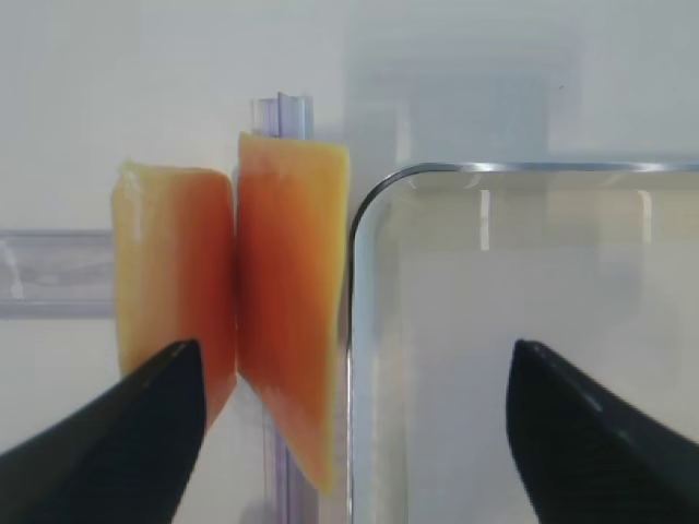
**Question:** Find the depth of the point at (x=538, y=285).
**Answer:** Approximately 8.4 in.

**Question:** Where in the image do you see the tray, and how far from the camera (in inches)? It may not be in the frame, in which case answer 'unknown'.
**Answer:** (x=371, y=328), 8.5 in

